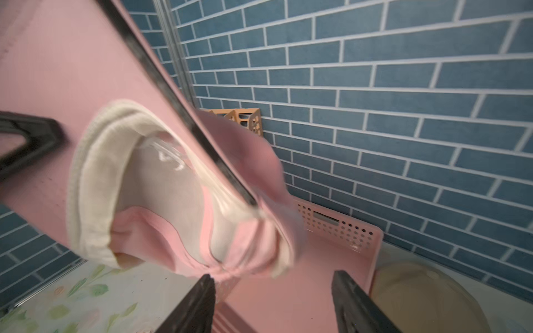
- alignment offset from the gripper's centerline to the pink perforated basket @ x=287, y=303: Right: 0.036 m; down: 0.309 m.
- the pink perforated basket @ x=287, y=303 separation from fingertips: 0.355 m.
